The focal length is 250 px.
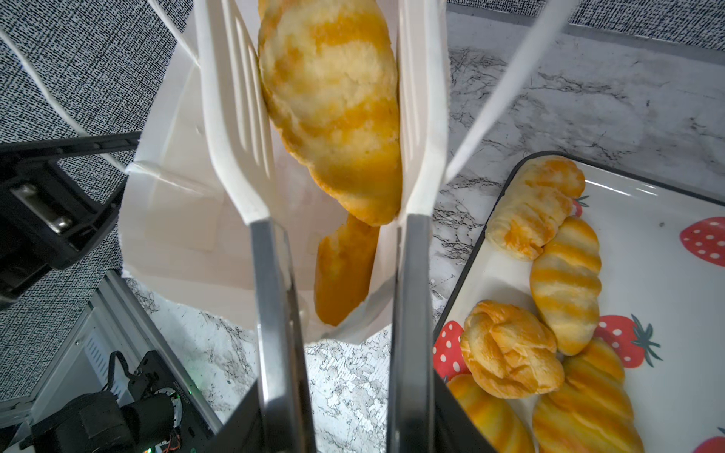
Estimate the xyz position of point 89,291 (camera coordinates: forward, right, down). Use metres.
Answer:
(0.529, -0.547, 0.145)

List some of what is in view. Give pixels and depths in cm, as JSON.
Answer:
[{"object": "bread", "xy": [333, 98], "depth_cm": 10.0}]

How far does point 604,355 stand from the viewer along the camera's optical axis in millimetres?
242

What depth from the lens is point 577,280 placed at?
0.25 m

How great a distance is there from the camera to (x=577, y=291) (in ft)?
0.81

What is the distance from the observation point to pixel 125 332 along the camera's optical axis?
18.91 inches

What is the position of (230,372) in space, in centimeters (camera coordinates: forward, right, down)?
(38.9, -18.5, 22.3)

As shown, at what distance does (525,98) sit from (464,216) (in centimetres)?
17.8

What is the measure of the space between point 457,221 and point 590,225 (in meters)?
0.14

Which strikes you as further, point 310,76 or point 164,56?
point 164,56

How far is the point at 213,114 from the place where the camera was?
6.9cm

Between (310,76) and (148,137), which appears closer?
(310,76)

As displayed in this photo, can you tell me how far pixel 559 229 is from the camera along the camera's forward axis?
274 mm

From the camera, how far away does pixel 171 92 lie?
15.9cm

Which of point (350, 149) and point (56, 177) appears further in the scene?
point (56, 177)

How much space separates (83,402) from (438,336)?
1.433ft

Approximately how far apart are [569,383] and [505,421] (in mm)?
71

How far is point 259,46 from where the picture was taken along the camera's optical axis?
0.10 m
